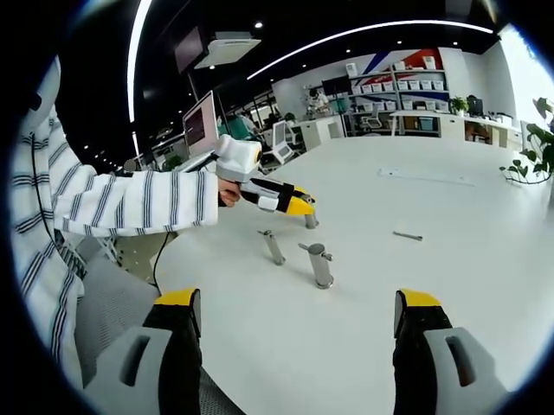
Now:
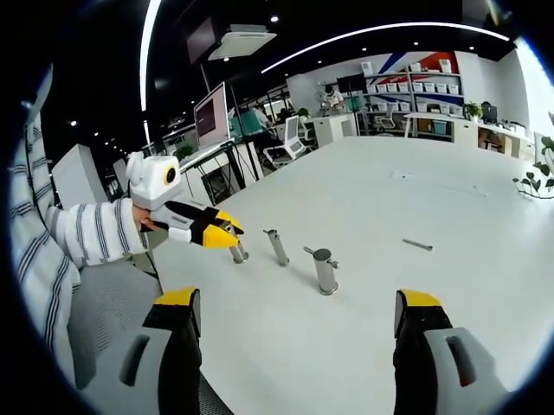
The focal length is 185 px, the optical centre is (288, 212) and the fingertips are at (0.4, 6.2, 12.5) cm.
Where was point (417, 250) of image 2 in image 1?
[407, 241]
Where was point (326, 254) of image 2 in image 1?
[320, 248]
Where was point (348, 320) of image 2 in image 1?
[345, 311]
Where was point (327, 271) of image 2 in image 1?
[322, 265]
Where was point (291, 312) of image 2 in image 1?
[289, 307]
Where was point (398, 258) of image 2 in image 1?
[389, 251]
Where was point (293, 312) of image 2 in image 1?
[291, 307]
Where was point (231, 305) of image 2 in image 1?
[231, 304]
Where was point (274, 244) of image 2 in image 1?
[270, 244]
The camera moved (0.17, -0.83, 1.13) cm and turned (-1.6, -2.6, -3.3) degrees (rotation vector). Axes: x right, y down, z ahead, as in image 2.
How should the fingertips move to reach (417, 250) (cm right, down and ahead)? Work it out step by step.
Same point in image 1: (407, 241)
Lens distortion: too large to triangulate
Depth by eye ~ 22.3 cm
Right of the camera ~ 19.3 cm
Down from the camera ~ 5.7 cm
Offset = (right, down, depth) - fingertips = (19.3, 5.7, 22.3) - (0.4, 6.2, 12.5) = (18.9, -0.5, 9.8) cm
Would the fingertips close on that exact spot? no
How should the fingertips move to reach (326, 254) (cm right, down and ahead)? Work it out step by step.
Same point in image 1: (320, 248)
Lens distortion: small
Corrected for the turn = (320, 248) rotated by (1.6, 2.6, 3.3) degrees = (327, 245)
Shift in y = 245 - 254 = -9 px, too small to triangulate
Depth by eye ~ 18.8 cm
Right of the camera ~ 4.0 cm
Down from the camera ~ 4.5 cm
Offset = (right, down, depth) - fingertips = (4.0, 4.5, 18.8) - (0.4, 6.2, 12.5) = (3.6, -1.7, 6.3) cm
Would the fingertips close on that exact spot? no
